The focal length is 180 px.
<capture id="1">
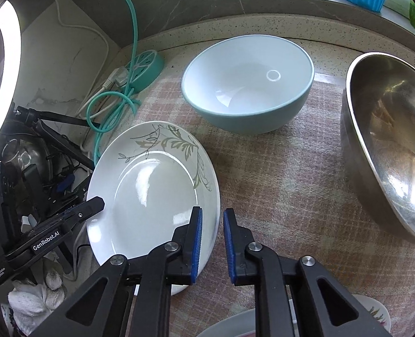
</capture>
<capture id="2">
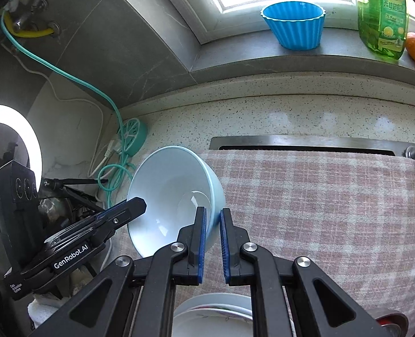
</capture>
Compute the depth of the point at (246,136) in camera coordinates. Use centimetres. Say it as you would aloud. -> Thirty-one centimetres.
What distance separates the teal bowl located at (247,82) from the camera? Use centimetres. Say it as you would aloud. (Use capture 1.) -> Fifteen centimetres.
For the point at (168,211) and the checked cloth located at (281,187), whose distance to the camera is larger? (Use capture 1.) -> The point at (168,211).
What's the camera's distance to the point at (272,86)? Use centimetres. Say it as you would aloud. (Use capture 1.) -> Fourteen centimetres.
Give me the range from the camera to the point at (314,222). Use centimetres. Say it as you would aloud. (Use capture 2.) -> Nineteen centimetres.
